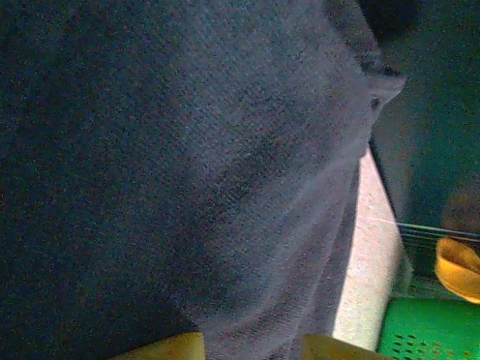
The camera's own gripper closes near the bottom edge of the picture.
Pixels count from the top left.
Along the line the hand is pointing, how far ahead of the fingertips does the green basket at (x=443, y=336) lie? [centimeters] Just the number.
20.3

Distance the end effector must still advance to come level with the grey cloth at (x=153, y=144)? [centimeters] Just the number.
1.1

Which way is the grey cloth from the fingertips, left or right, and how far? [centimeters]
2.2 left

Give the horizontal offset in the image from the fingertips to the green basket. [centimeters]
18.5 right

Vertically, in the gripper's view, how far is the grey cloth from the jaws' center line? [centimeters]
4.9 up

